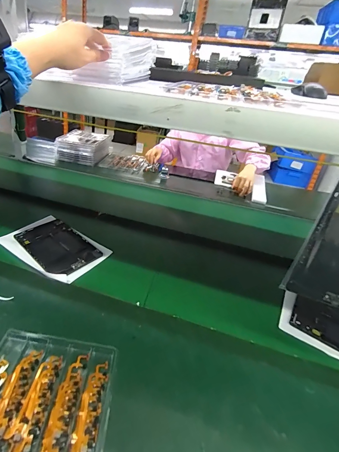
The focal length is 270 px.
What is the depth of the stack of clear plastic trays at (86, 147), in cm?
143.7
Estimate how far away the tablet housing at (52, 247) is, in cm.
77.3
